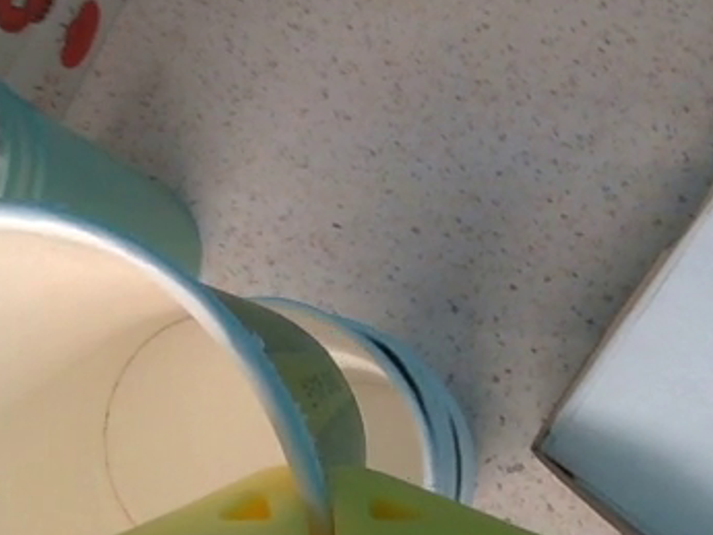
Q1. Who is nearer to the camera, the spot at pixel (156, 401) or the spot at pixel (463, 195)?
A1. the spot at pixel (156, 401)

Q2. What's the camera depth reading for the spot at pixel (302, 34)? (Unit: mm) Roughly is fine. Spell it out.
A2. four hundred thirty-two millimetres

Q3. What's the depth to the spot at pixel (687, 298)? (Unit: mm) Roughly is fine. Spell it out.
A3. three hundred twenty-six millimetres

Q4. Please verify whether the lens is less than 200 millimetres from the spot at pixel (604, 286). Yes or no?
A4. no

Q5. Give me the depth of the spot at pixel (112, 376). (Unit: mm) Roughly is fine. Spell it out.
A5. one hundred fifty-seven millimetres

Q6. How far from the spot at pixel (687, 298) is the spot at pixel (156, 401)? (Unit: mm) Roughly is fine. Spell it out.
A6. two hundred thirty-eight millimetres

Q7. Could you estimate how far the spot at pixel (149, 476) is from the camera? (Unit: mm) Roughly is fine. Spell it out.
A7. one hundred sixty-two millimetres

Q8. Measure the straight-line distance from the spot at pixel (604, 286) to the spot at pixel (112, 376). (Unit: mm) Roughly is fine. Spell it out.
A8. two hundred sixty millimetres

